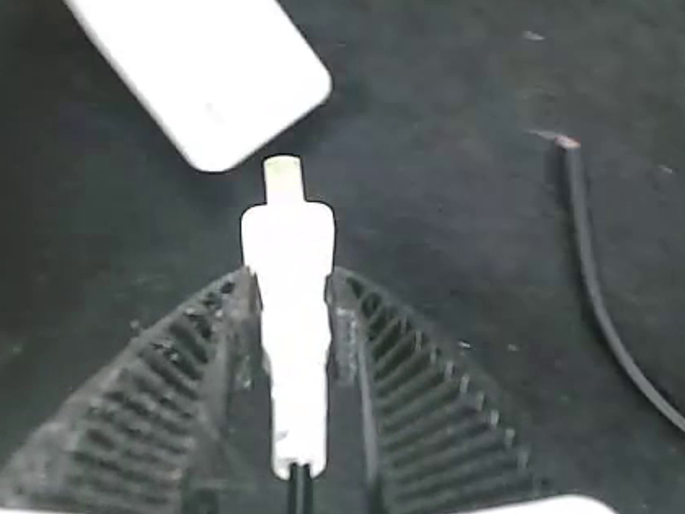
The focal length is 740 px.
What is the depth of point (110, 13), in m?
0.134
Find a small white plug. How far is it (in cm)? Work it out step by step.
Pixel: (292, 258)
Edge pixels: (288, 155), (288, 477)
Span in the image = 477 - 155 = 322 px
True span ≈ 5.4 cm
Distance = focal length * true span / span in the image = 740 * 5.4 / 322 = 12.4 cm
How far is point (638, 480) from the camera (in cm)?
17.0
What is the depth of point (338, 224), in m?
0.159
